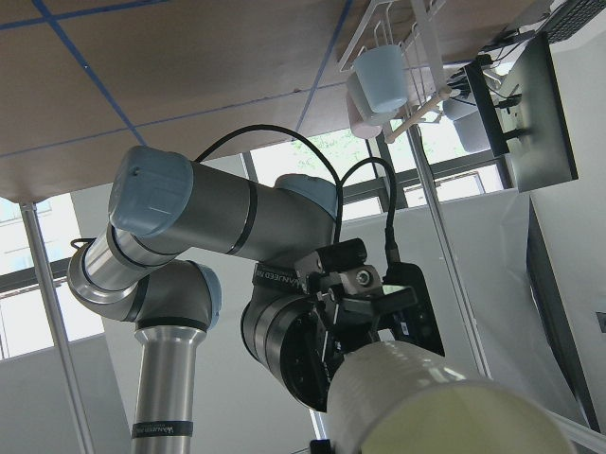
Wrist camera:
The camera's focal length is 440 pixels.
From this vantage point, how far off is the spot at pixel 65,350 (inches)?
about 46 inches
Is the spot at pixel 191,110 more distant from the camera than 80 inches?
nope
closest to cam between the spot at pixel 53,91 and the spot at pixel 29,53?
the spot at pixel 29,53
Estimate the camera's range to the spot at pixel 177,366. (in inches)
about 23 inches
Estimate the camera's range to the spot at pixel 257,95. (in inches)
about 36 inches
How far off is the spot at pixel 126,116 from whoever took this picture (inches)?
about 33 inches
